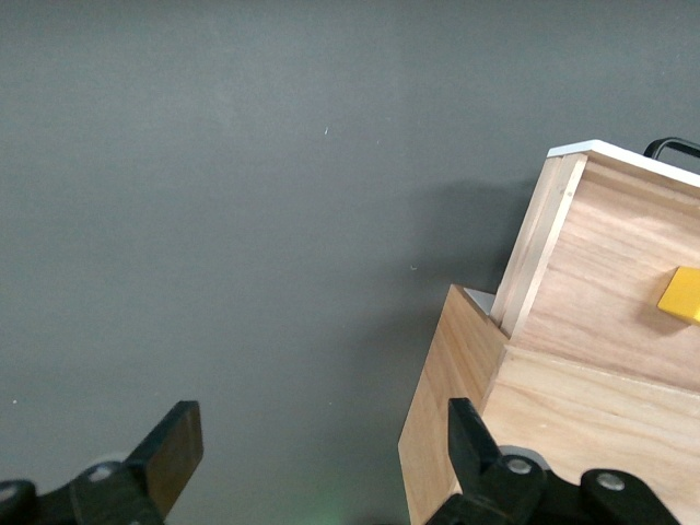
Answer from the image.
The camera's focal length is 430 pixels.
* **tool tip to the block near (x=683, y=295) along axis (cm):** 26
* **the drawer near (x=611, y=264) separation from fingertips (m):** 0.40
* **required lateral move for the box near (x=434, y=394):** right
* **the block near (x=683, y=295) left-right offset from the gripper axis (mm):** 344 right
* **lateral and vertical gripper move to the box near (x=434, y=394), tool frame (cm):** 11 right, then 12 down
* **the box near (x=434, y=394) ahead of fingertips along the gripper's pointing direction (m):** 0.34
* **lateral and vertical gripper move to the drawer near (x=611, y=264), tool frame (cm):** 28 right, then 4 up
